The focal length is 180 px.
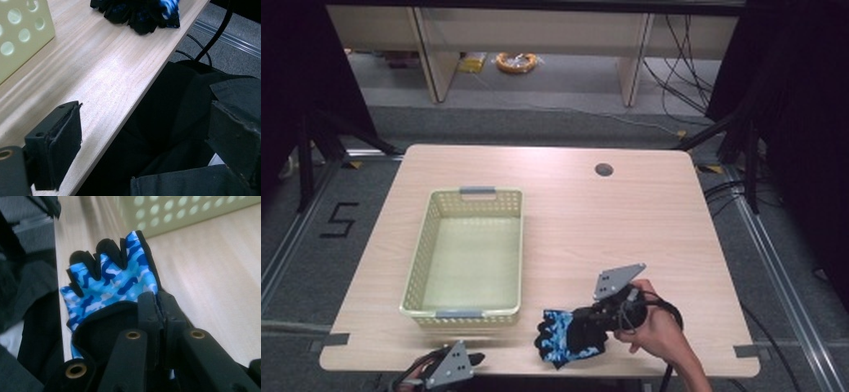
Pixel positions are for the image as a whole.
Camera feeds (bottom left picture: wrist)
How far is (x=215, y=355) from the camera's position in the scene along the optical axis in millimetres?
58

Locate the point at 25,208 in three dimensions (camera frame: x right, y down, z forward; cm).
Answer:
(-77.5, -63.2, 133.3)

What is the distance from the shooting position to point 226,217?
0.209 meters

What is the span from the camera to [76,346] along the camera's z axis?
0.135m

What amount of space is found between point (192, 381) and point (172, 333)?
0.021 m

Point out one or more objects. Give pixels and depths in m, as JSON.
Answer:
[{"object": "soft camouflage glove", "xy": [107, 283], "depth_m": 0.169}]

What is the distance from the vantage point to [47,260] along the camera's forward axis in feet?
1.196

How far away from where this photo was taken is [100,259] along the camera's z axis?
166mm

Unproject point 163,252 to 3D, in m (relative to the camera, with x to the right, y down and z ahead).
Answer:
(0.037, -0.046, 0.199)

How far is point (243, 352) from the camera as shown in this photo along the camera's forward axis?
142 mm

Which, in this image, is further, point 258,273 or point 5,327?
point 5,327

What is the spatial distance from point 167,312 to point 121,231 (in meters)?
0.170

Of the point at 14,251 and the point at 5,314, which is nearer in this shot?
the point at 5,314

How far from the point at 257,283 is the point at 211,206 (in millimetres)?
96

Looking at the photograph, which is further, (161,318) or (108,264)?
(108,264)

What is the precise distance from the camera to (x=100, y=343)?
0.141m

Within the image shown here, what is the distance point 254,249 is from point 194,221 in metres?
0.072

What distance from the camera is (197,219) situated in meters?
0.201
